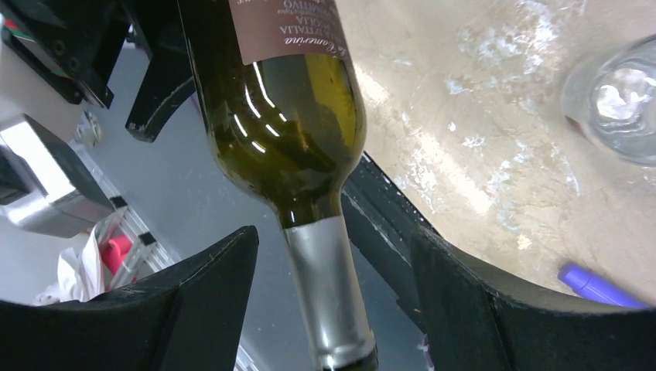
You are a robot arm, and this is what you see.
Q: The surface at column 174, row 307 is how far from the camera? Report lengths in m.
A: 0.078 meters
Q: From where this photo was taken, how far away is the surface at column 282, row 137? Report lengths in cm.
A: 12.7 centimeters
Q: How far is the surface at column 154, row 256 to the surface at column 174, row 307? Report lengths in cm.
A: 79.6 centimeters
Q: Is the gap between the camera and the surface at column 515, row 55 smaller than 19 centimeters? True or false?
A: false
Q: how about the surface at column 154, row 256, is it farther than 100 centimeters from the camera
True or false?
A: false
